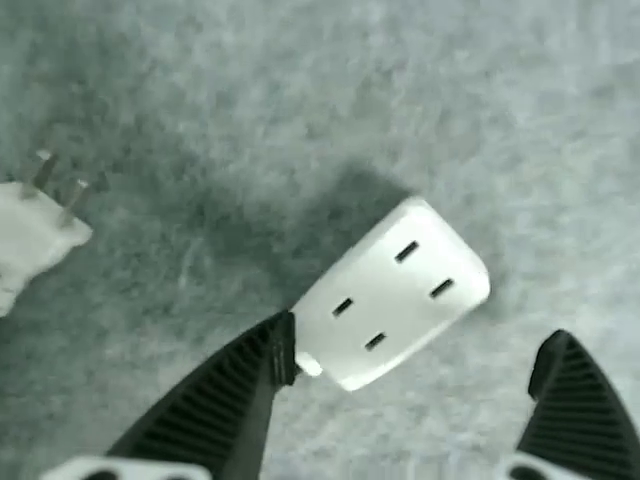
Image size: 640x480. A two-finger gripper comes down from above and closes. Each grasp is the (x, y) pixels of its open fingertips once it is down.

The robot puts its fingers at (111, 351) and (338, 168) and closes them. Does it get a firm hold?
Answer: No

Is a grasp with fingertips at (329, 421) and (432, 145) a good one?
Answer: Yes

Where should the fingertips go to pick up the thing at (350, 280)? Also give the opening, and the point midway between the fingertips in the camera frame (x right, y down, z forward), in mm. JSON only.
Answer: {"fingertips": [[306, 228], [439, 364]], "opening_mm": 55, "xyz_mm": [12, 16, 128]}

